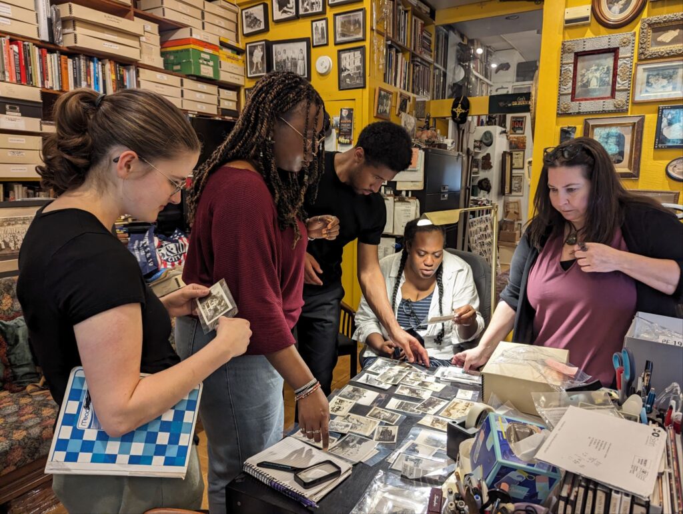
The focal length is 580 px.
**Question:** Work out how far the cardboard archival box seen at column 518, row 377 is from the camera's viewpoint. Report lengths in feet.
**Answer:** about 4.8 ft

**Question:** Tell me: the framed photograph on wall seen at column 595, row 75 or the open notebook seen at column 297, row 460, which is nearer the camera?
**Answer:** the open notebook

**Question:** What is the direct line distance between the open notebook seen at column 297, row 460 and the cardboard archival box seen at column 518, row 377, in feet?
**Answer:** about 1.9 ft

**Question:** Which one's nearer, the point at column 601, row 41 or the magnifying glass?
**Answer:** the magnifying glass

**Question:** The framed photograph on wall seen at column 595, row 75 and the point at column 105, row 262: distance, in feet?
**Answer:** about 8.9 ft

